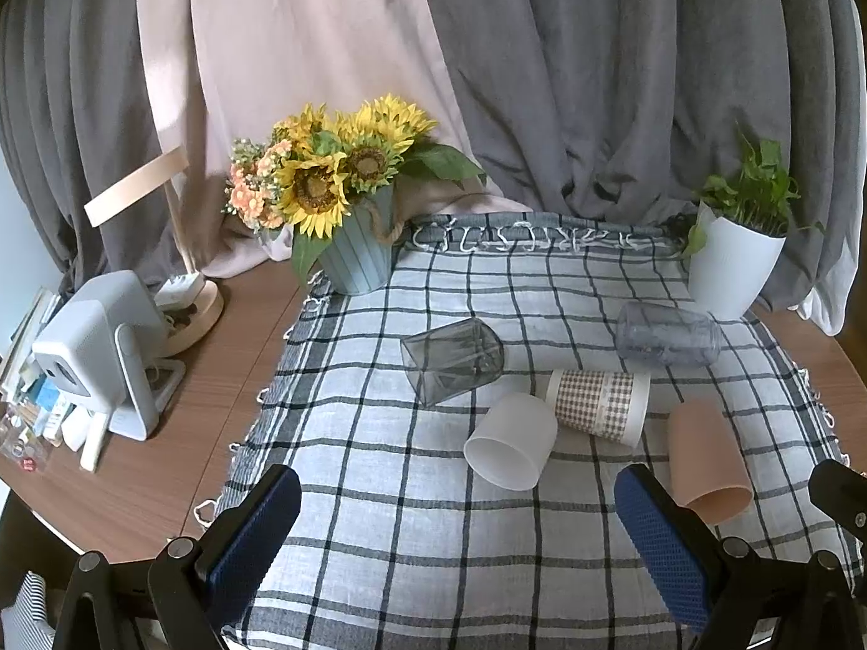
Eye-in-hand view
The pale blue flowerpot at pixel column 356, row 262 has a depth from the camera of 50.0 centimetres.
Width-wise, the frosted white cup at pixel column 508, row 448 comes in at 6.3 centimetres.
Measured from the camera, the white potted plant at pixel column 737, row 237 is 37.6 centimetres away.
